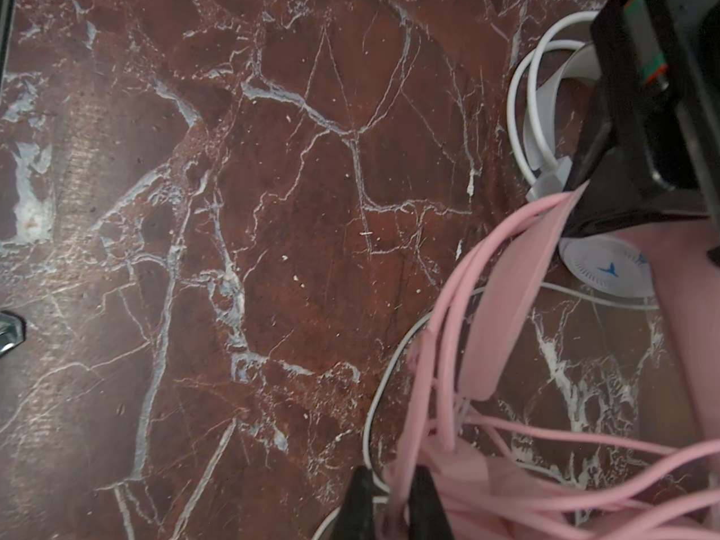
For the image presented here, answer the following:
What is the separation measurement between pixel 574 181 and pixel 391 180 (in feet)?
0.493

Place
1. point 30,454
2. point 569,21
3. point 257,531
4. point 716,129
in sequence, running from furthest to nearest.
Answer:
point 569,21, point 257,531, point 30,454, point 716,129

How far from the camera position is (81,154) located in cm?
23.5

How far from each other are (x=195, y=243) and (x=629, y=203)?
23.3 cm

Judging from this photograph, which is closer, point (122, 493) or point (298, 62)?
point (122, 493)

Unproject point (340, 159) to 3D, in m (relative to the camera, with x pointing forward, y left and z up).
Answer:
(0.279, 0.013, 0.075)

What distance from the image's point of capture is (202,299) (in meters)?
0.251

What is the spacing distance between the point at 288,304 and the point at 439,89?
7.83 inches

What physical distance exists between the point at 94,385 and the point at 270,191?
0.149 meters

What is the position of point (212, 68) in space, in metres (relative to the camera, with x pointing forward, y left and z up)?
(0.256, 0.095, 0.124)

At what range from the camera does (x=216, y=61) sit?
25.7 centimetres

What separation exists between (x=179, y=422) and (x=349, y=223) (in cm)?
16.2

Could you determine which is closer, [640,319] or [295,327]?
[295,327]

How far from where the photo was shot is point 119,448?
0.236m

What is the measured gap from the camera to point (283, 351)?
0.264 meters

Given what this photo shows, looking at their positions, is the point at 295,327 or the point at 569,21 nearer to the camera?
the point at 295,327

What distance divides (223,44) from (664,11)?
0.245 metres

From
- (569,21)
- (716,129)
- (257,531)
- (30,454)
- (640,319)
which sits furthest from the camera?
(640,319)

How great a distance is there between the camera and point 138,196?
24.2 centimetres

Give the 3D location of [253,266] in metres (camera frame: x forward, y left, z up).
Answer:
(0.260, 0.070, 0.002)

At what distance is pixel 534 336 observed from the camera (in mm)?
326

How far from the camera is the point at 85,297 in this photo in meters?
0.234

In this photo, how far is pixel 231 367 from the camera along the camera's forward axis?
25.5 cm
